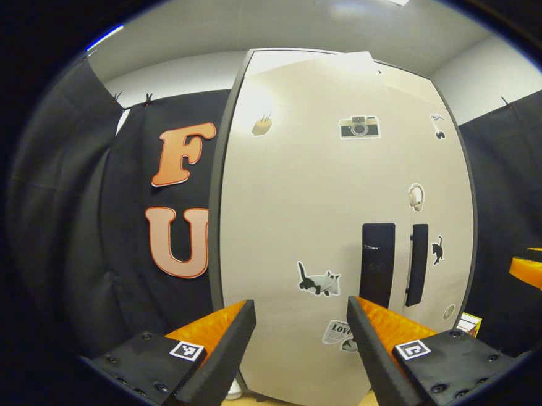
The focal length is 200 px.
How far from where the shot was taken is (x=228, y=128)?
1.081 ft

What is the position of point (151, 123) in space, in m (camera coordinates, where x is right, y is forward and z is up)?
(-0.746, 0.945, 0.548)

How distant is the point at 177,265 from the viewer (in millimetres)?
814

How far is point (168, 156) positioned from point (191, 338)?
100.8cm

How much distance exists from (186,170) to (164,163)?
0.512 feet

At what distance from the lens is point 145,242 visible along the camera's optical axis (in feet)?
2.734

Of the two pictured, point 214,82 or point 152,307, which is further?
point 214,82

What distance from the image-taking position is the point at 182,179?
2.848ft

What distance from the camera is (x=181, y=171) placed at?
2.868ft

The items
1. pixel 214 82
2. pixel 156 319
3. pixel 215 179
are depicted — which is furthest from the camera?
pixel 214 82

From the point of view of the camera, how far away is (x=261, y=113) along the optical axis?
1.065ft

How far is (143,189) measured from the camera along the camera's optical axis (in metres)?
0.869

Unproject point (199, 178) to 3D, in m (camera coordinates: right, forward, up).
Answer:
(-0.333, 0.865, 0.131)

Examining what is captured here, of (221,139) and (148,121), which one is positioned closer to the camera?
(221,139)

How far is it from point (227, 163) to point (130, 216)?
0.871 meters

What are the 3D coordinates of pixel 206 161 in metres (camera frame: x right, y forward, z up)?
(-0.306, 0.879, 0.221)

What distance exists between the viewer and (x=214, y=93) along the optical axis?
0.965 metres

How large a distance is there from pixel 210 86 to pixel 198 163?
646 mm

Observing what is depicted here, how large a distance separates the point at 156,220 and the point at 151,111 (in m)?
0.794

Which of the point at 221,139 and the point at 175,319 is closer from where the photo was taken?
the point at 221,139

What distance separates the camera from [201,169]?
872 mm

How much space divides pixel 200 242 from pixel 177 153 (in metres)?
0.507

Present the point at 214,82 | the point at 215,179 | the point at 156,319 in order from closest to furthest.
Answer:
the point at 215,179 → the point at 156,319 → the point at 214,82
